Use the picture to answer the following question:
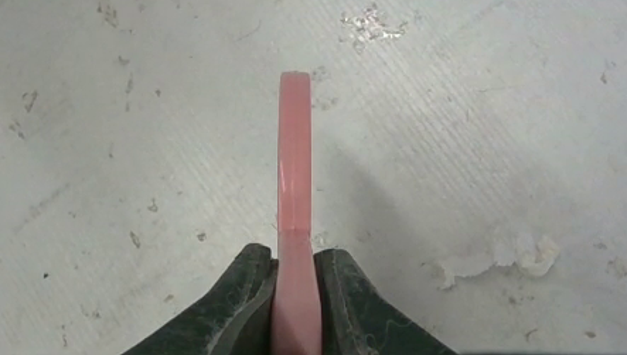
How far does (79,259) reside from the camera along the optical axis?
0.389m

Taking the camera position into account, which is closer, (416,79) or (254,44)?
(416,79)

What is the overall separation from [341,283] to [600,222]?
0.816ft

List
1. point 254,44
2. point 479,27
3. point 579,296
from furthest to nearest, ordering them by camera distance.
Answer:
point 254,44, point 479,27, point 579,296

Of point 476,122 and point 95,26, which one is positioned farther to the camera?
point 95,26

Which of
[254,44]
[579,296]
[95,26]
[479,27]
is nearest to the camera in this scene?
[579,296]

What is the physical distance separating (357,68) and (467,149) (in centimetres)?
7.7

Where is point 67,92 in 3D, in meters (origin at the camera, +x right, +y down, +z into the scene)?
(-0.161, -0.055, 0.399)

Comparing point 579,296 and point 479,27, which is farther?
point 479,27

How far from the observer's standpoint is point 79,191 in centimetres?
39.2

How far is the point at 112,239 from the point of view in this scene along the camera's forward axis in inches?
15.10

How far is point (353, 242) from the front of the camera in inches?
13.64

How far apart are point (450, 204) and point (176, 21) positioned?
0.201 metres

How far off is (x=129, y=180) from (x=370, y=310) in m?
0.312

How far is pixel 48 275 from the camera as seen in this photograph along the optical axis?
393 mm

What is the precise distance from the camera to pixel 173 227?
0.374 m

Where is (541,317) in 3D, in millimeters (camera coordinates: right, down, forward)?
(119, 73, 320)

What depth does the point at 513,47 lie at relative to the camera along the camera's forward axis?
333mm

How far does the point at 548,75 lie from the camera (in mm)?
327

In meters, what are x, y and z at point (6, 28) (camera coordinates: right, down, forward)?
(-0.209, -0.101, 0.415)

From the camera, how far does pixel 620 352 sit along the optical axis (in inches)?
12.16

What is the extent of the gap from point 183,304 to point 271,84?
5.61 inches

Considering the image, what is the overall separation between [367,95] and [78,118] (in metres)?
0.188
